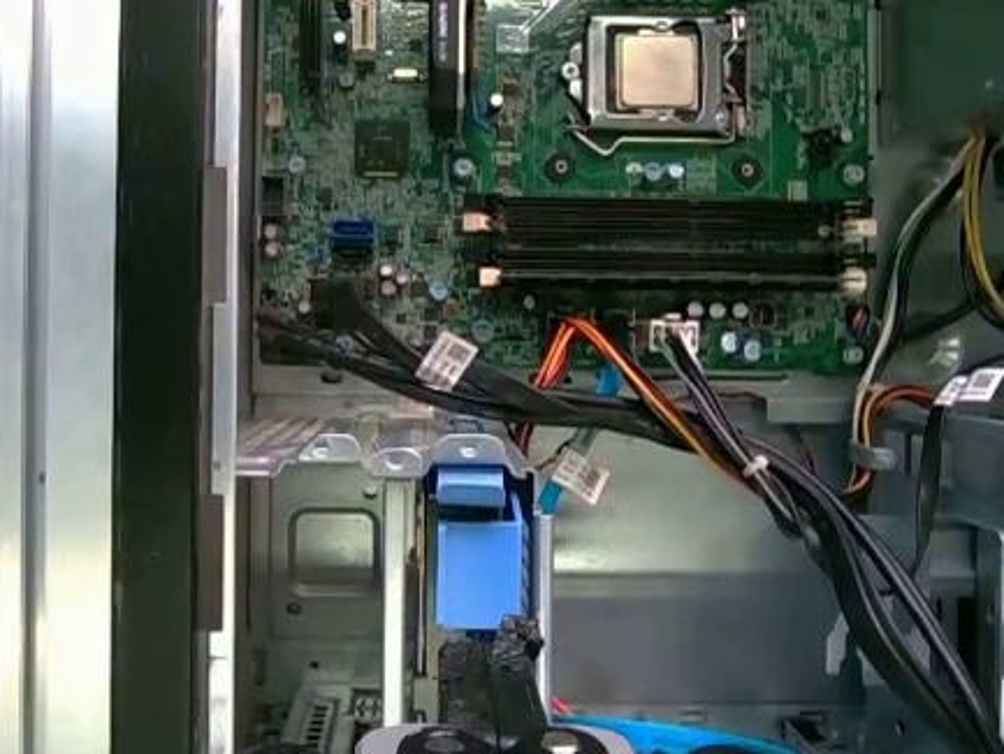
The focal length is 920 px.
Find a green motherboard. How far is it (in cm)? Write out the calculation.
Pixel: (643, 156)
Endpoints: (264, 57), (869, 69)
Apparent span = √((869 − 264)² + (69 − 57)²) = 605 px
True span ≈ 24.3 cm
Depth = focal length × true span ÷ apparent span = 920 × 24.3 ÷ 605 = 37.0 cm
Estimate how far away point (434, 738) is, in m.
0.118
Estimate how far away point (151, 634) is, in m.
0.205
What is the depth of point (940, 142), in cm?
36.7
